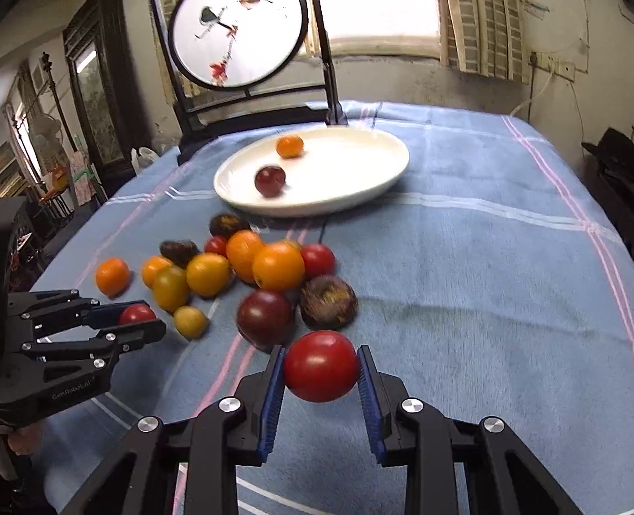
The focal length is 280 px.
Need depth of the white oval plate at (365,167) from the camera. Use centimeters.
35.6 cm
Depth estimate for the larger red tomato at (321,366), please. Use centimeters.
9.9 cm
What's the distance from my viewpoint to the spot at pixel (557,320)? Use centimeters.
14.9 cm
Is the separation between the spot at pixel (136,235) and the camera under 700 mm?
yep
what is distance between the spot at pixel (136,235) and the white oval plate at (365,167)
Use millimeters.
341 mm
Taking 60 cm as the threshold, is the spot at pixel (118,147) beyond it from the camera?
yep
